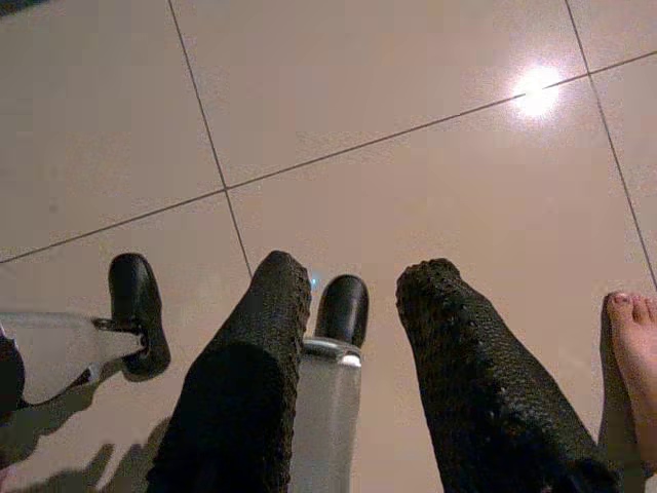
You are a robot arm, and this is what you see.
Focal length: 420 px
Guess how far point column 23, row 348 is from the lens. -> It's about 33.4 centimetres away.
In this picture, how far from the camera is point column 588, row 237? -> I'd say 61.5 centimetres.
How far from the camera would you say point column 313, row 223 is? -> I'd estimate 63.9 centimetres.
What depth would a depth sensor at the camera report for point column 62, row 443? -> Around 63.3 centimetres.
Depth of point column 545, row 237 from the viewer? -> Its depth is about 62.1 centimetres.
